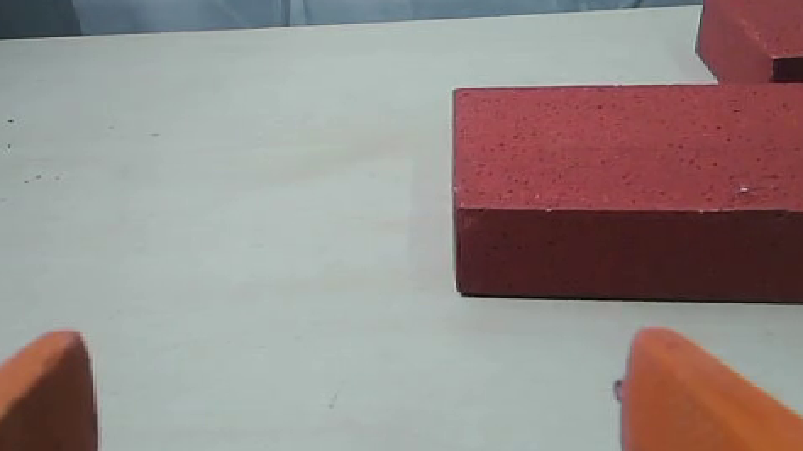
<question>How far are the pincers' tips from the brick?
A: 84 millimetres
B: 158 millimetres
C: 45 millimetres
D: 295 millimetres</question>
<answer>D</answer>
